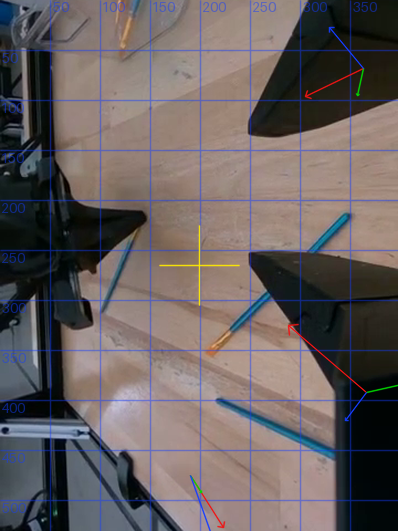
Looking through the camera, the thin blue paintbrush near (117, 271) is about 17 inches away.
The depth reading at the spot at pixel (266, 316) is 10 inches.
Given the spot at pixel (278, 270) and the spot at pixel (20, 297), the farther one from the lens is the spot at pixel (20, 297).
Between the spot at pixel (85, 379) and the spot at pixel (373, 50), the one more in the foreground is the spot at pixel (373, 50).
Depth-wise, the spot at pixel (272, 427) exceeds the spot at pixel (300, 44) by 8 inches.
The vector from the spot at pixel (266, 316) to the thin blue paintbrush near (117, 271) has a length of 9 inches.
